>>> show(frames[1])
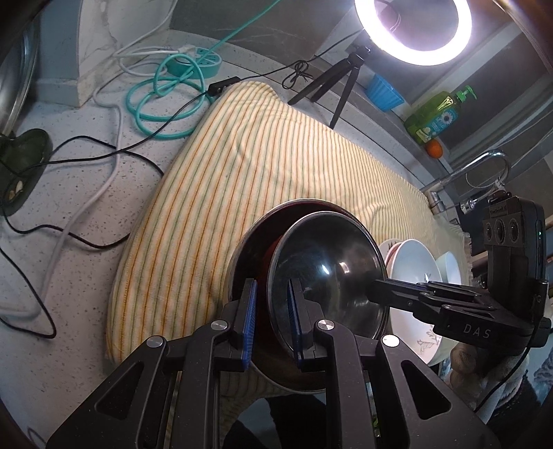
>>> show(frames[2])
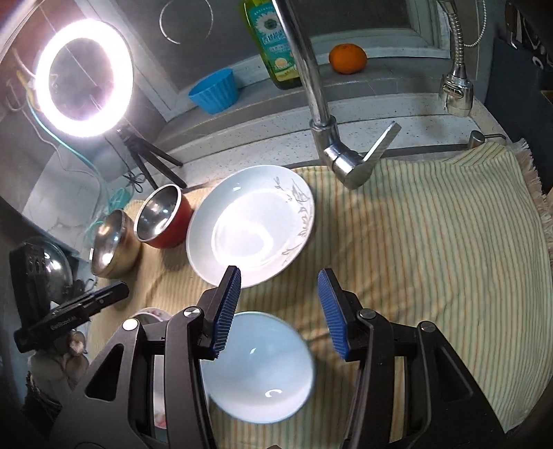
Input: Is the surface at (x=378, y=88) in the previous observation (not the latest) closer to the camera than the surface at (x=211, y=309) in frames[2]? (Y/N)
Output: N
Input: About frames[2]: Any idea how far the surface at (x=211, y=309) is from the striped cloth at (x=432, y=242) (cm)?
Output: 23.6 centimeters
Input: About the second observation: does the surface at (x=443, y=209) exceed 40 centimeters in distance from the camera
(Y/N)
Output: N
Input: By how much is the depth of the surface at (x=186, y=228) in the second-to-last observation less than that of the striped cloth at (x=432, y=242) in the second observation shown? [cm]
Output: 3.1 centimeters
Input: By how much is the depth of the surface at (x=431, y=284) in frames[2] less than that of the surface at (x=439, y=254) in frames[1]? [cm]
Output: 20.2 centimeters
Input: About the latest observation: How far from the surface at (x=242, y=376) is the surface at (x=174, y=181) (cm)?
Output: 41.4 centimeters
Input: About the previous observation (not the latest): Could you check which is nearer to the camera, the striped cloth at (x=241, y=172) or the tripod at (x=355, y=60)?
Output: the striped cloth
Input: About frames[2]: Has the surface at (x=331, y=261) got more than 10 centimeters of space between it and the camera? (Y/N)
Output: Y
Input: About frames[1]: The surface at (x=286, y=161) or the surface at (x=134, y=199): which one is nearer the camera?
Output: the surface at (x=134, y=199)
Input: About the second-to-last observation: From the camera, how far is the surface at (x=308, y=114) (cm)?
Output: 37.9 centimeters
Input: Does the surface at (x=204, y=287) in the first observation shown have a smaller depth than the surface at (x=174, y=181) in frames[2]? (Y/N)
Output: Y
